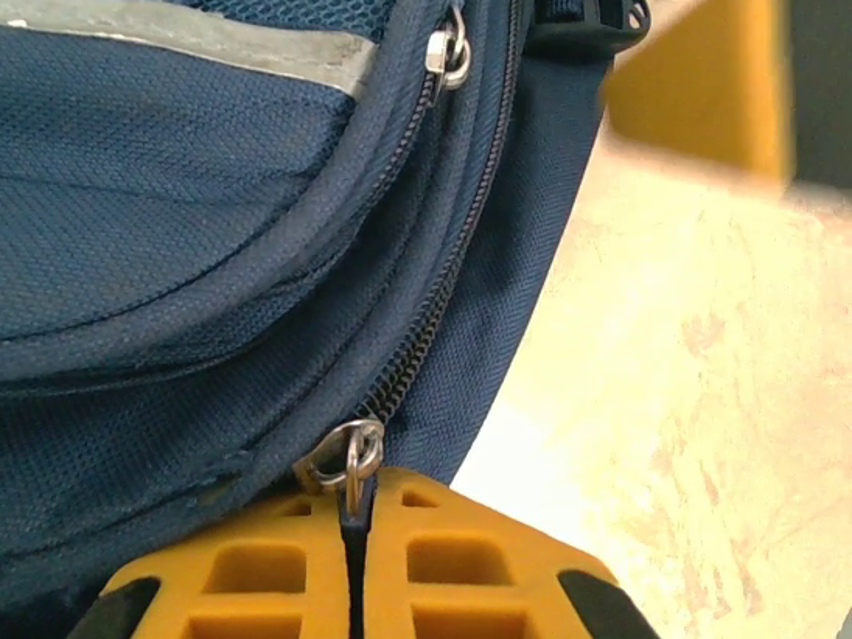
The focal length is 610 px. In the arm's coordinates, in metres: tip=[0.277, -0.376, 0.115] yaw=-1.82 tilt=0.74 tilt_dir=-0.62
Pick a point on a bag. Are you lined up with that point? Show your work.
Bag: pixel (173, 238)
Where the gripper would land if lowered straight down: (252, 461)
Offset right in the picture ≈ -0.031 m
Offset up in the picture ≈ 0.031 m
Picture right, in the arm's axes = (cos(yaw), sin(yaw)) = (cos(-1.82), sin(-1.82)) = (-0.247, -0.969)
Picture up, in the arm's axes = (-sin(yaw), cos(yaw)) = (0.969, -0.247)
Move = offset right * picture right + offset up * picture up = -0.031 * (-0.247, -0.969) + 0.031 * (0.969, -0.247) = (0.038, 0.022) m
Goal = tip + move = (0.277, -0.376) + (0.038, 0.022) = (0.315, -0.354) m
Distance to move = sqrt(0.038^2 + 0.022^2) = 0.044 m
Lined up (within 0.02 m)? 0.044 >= 0.02, so no
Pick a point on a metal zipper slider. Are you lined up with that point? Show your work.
Metal zipper slider: pixel (356, 440)
Where the gripper would land if lowered straight down: (252, 461)
Offset right in the picture ≈ -0.007 m (as if seen from straight overhead; perspective puts the point's pixel right of the landing spot)
Offset up in the picture ≈ 0.011 m
Picture right, in the arm's axes = (cos(yaw), sin(yaw)) = (cos(-1.82), sin(-1.82)) = (-0.247, -0.969)
Picture up, in the arm's axes = (-sin(yaw), cos(yaw)) = (0.969, -0.247)
Move = offset right * picture right + offset up * picture up = -0.007 * (-0.247, -0.969) + 0.011 * (0.969, -0.247) = (0.012, 0.004) m
Goal = tip + move = (0.277, -0.376) + (0.012, 0.004) = (0.289, -0.372) m
Distance to move = sqrt(0.012^2 + 0.004^2) = 0.013 m
Lined up (within 0.02 m)? 0.013 < 0.02, so yes
